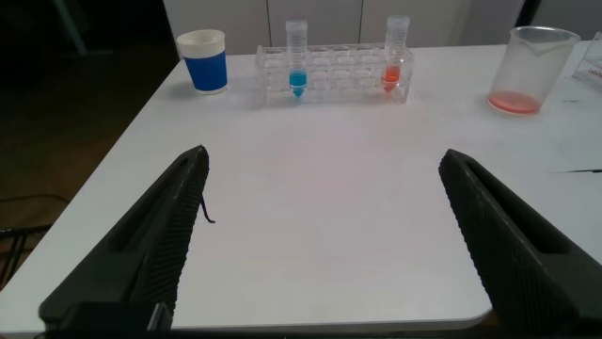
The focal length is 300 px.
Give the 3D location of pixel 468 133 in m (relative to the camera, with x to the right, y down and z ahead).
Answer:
(0.240, -0.048, 0.417)

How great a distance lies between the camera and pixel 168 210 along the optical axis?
8.3cm

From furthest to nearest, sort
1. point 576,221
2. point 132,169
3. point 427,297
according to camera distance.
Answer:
point 132,169, point 576,221, point 427,297

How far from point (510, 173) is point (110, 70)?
2.93 meters

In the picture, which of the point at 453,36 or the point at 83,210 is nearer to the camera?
the point at 83,210

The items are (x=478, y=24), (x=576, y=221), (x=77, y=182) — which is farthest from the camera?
(x=77, y=182)

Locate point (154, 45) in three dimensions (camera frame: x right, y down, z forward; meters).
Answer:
(-1.343, -1.170, 2.884)

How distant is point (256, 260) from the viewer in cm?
28.1

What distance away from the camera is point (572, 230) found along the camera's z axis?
0.29 m

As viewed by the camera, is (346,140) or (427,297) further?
(346,140)

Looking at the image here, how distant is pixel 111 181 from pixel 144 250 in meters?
0.35

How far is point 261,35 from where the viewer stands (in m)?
1.33

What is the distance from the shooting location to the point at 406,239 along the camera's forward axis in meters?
0.29

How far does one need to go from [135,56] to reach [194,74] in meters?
2.69

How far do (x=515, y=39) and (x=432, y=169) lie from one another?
0.23 meters

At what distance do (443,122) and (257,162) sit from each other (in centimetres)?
27.5

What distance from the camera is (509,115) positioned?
449 mm

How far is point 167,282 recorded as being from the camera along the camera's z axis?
0.259 feet

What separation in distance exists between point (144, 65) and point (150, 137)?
8.226 ft

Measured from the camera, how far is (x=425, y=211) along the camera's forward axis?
1.036ft

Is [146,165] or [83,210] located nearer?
[83,210]

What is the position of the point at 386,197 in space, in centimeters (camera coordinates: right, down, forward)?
(9.9, 3.2, 33.3)

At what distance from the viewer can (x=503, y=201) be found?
8.8 centimetres
